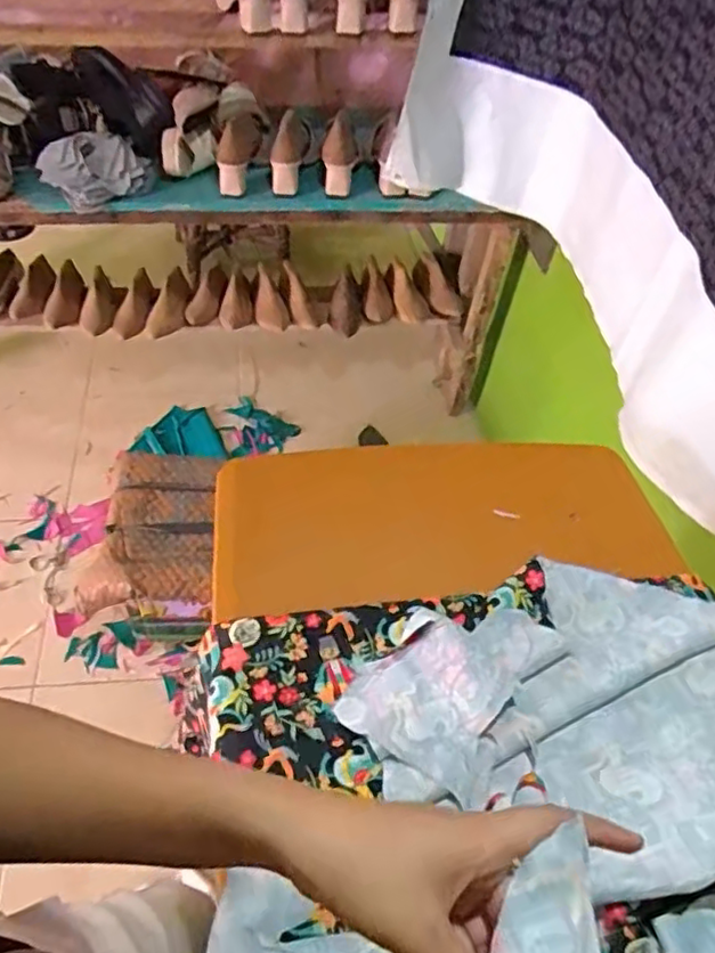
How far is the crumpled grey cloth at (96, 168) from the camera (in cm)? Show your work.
Opposite edges: (36, 169), (156, 170)
Actual size: about 22.9 cm
Size in the image = sqrt((156 - 36)^2 + (170 - 169)^2) = 120 px
Focal length: about 700 px
Distance from the camera = focal length * actual size / size in the image = 700 * 22.9 / 120 = 133.6 cm
